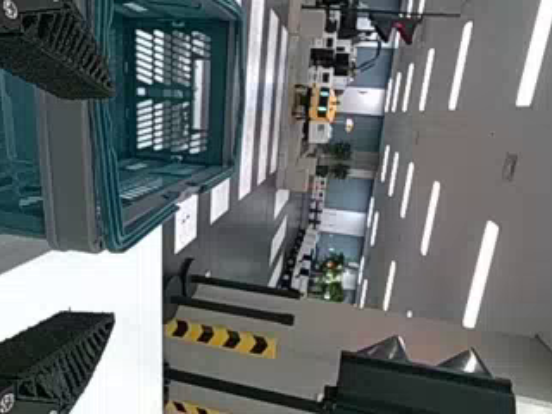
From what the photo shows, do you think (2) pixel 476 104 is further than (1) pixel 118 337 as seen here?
Yes

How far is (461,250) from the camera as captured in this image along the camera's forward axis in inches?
187.85

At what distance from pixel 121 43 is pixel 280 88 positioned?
18.203 feet

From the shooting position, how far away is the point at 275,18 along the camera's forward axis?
480.3 cm

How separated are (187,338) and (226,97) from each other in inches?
93.81

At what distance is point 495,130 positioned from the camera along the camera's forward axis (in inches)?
167.40

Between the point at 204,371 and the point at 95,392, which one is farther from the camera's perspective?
the point at 204,371

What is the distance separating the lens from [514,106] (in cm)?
387.1

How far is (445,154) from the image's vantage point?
6.025 metres

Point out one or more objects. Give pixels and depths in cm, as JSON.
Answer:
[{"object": "crate", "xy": [71, 173], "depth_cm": 21.0}]

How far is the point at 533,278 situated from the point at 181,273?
2.796 metres

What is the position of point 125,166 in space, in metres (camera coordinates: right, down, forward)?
(-0.191, -0.051, 0.460)

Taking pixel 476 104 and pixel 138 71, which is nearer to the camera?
pixel 138 71

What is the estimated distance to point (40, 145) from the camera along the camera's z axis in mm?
208

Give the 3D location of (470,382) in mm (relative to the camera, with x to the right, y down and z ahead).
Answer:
(825, 749, 1641)

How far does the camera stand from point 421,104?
7.956 meters

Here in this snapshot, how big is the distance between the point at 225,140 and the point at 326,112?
661.4 cm

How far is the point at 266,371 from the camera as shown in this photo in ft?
8.343
